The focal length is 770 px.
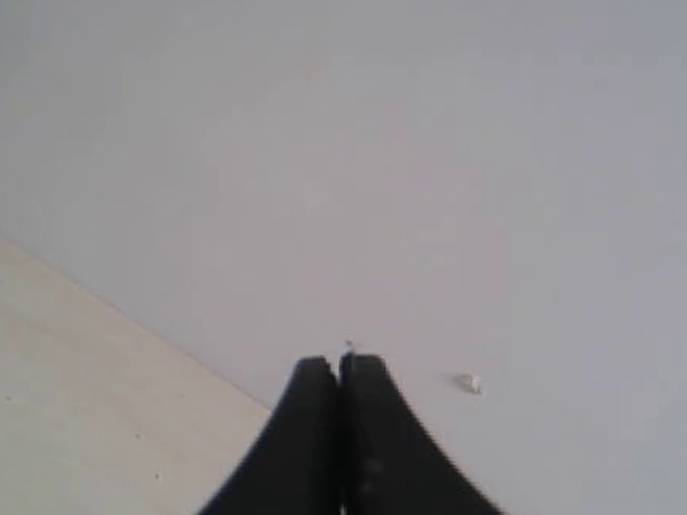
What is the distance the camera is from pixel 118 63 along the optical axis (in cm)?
65.1

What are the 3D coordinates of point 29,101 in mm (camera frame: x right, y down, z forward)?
(-276, -137, 670)

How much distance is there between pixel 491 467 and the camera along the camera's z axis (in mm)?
714

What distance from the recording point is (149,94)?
65.5 centimetres

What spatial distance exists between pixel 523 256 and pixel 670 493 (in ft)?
0.811

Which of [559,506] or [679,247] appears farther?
[559,506]

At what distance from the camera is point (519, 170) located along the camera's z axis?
63.9 cm

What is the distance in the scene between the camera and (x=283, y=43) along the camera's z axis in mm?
630

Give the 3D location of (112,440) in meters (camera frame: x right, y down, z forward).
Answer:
(-0.162, 0.127, 0.549)

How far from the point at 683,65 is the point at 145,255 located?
476 millimetres

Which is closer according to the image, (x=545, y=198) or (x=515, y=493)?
(x=545, y=198)

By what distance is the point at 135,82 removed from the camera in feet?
2.144

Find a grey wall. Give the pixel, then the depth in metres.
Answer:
(457, 101), 0.629 metres

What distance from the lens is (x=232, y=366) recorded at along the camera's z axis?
720 millimetres

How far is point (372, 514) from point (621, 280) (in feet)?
2.033

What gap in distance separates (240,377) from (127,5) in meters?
0.344

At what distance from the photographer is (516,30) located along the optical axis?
0.606 m
